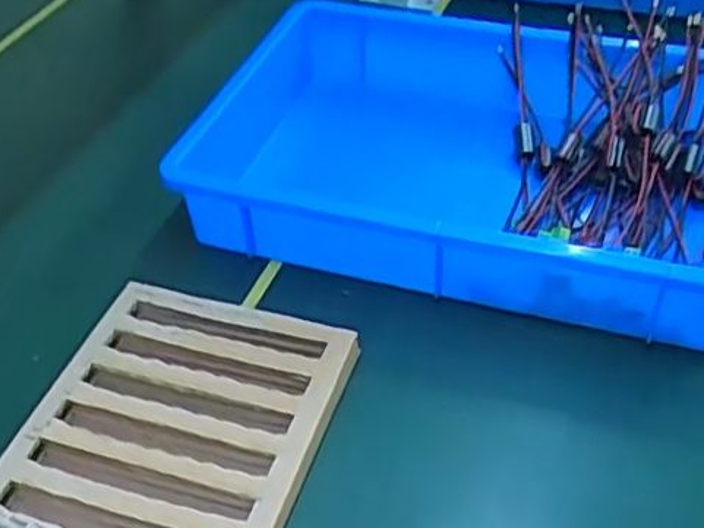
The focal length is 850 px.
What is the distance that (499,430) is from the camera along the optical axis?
0.532 metres

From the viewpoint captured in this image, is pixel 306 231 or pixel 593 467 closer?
pixel 593 467

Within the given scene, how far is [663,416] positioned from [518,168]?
10.55 inches

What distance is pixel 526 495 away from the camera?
1.626 feet

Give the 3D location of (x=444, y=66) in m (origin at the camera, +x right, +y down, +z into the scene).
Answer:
(0.080, -0.171, 0.745)

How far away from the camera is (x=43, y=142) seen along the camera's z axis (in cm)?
82.1

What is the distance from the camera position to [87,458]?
0.503m

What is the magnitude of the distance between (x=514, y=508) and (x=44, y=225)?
51.6 centimetres

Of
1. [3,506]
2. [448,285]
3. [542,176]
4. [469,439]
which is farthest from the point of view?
[542,176]

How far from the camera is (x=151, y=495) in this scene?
1.597 feet

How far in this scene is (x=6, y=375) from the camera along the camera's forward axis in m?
0.700

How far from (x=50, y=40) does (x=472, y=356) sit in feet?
1.861

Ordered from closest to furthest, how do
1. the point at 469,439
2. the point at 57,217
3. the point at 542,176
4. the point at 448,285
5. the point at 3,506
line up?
the point at 3,506, the point at 469,439, the point at 448,285, the point at 542,176, the point at 57,217

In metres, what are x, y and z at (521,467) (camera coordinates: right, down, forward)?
(0.103, 0.123, 0.509)

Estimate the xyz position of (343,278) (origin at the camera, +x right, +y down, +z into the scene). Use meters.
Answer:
(-0.006, 0.011, 0.627)

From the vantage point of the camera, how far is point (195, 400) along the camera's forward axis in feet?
1.755

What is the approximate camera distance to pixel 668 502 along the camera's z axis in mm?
492

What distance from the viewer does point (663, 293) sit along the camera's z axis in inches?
21.21

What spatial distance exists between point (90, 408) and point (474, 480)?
242 millimetres

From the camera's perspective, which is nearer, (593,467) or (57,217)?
(593,467)

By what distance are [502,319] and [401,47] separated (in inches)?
10.65

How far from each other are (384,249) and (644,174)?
235 mm

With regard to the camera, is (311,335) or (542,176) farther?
(542,176)
